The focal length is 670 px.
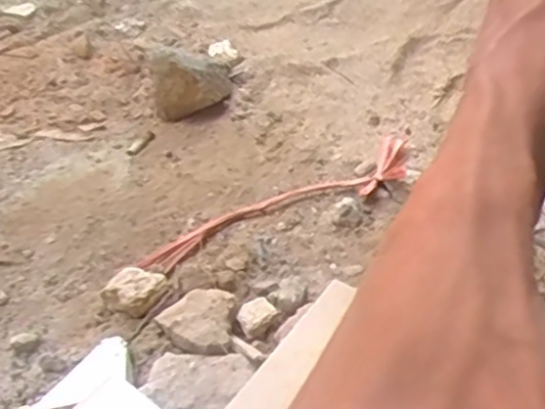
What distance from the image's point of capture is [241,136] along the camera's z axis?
606 millimetres

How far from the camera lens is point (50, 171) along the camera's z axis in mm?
580

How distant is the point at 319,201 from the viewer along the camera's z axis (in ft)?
1.756

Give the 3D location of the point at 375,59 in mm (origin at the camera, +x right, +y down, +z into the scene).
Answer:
(104, -147, 677)

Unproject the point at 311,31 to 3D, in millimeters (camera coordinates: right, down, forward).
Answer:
(43, -190, 735)

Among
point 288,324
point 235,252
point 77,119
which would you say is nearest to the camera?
point 288,324

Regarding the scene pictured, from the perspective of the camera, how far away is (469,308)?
163 millimetres

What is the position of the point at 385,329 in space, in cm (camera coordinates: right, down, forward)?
(2.9, 3.2, 17.1)

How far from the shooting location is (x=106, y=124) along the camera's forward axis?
2.093 ft

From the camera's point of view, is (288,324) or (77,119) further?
(77,119)

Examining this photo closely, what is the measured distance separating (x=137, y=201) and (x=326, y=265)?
0.162m

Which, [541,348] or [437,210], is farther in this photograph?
[437,210]

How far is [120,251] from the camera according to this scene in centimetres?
49.7

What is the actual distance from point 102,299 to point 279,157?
0.202m

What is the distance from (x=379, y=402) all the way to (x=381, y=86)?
518 mm

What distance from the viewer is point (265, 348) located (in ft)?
1.415

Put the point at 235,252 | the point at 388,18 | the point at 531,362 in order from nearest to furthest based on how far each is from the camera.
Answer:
the point at 531,362, the point at 235,252, the point at 388,18

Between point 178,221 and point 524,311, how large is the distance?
0.377 m

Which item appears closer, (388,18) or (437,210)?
(437,210)

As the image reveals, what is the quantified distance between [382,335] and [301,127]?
0.454 meters

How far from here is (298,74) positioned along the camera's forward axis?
0.678 m

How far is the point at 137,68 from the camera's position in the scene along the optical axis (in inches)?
28.08

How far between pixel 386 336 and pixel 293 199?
1.214 ft
